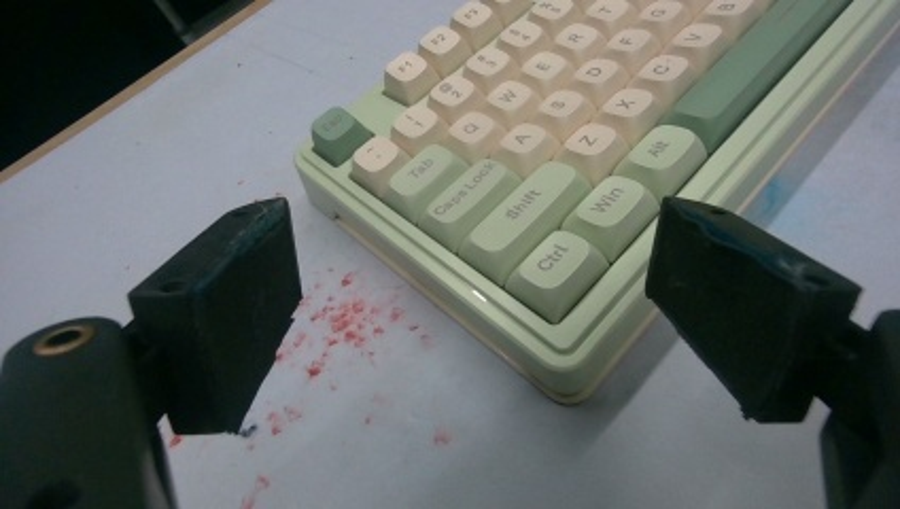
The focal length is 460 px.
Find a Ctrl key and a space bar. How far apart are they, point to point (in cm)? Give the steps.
Ctrl key: pixel (563, 266), depth ≈ 11.8 cm
Space bar: pixel (716, 102), depth ≈ 13.5 cm
Gap in the image plane ≈ 6.9 cm
Depth gap = 13.5 - 11.8 = 1.7 cm
Total distance = √(gap in the image plane² + depth gap²) = √(6.9² + 1.7²) = 7.1 cm
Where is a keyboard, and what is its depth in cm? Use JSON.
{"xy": [561, 111], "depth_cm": 15.0}
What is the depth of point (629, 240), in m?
0.123
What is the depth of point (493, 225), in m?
0.131
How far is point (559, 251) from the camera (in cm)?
12.1
